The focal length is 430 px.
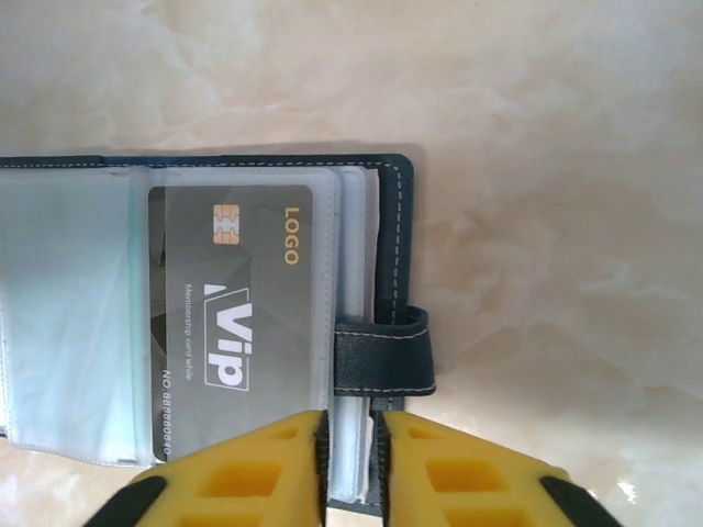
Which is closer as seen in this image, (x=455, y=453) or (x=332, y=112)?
(x=455, y=453)

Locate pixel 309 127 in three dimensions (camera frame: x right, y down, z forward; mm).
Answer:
(-12, -41, 127)

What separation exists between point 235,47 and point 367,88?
0.144ft

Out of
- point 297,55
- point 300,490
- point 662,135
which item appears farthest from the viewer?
point 297,55

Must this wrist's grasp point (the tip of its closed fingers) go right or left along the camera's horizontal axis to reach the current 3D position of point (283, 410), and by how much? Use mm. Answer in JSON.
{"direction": "left", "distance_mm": 20}

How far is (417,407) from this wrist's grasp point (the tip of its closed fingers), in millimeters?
36

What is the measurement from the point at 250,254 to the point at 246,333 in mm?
23

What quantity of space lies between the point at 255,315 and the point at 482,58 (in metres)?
0.093

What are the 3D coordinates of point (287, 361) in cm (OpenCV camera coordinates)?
(-1.8, 2.6, 12.1)

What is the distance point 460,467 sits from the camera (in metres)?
0.071

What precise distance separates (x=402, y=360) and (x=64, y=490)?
143 mm

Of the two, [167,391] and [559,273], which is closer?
[559,273]

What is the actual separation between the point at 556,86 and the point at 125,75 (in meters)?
0.132

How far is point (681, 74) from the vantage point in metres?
0.102

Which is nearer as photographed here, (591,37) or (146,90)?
(591,37)

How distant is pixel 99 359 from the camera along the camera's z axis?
0.459 feet

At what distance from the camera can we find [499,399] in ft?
0.388

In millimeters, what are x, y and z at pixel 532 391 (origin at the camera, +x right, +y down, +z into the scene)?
(49, 33, 116)

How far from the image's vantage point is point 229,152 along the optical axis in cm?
13.4

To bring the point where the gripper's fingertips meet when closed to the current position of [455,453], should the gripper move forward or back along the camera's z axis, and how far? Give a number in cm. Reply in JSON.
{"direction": "back", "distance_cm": 2.3}

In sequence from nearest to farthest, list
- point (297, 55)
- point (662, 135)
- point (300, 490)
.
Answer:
1. point (300, 490)
2. point (662, 135)
3. point (297, 55)

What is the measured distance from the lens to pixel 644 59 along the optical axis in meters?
0.104

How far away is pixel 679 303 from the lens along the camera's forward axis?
0.106 meters

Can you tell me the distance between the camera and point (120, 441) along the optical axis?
14.1 cm

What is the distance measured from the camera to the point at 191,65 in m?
0.135

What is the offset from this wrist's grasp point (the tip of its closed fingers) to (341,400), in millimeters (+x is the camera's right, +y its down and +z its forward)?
(-4, 3, 32)

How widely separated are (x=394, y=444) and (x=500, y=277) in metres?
0.060
